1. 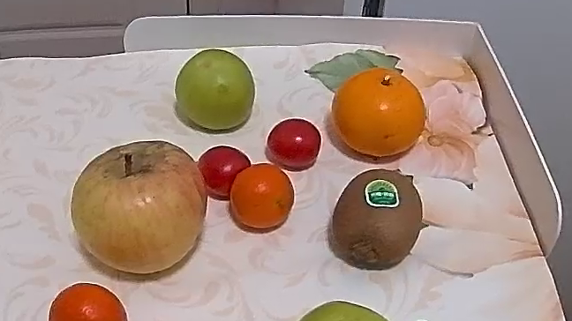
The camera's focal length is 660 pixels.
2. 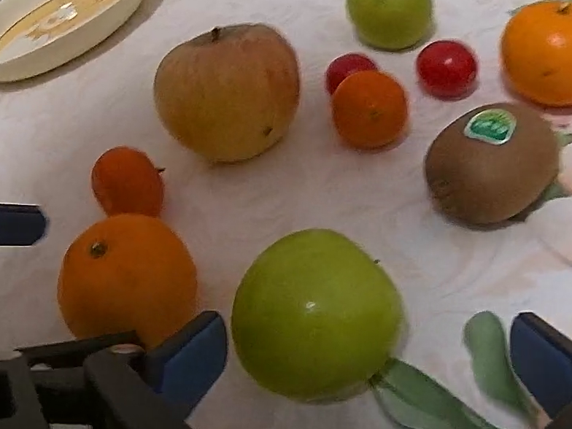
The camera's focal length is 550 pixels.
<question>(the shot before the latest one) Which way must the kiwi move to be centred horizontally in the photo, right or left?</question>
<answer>left</answer>
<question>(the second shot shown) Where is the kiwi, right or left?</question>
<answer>right</answer>
